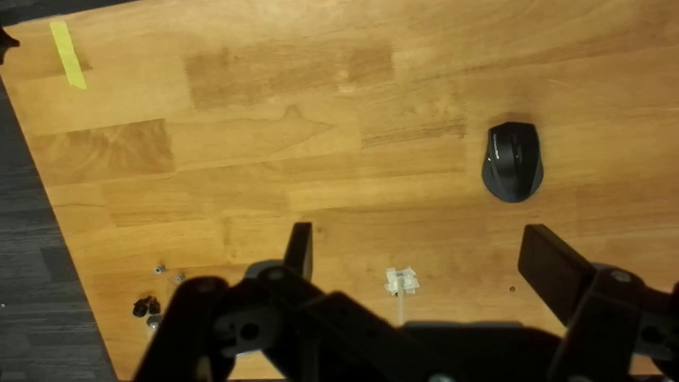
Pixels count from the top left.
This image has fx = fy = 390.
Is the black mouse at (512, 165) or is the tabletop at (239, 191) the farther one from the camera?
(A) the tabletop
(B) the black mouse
(A)

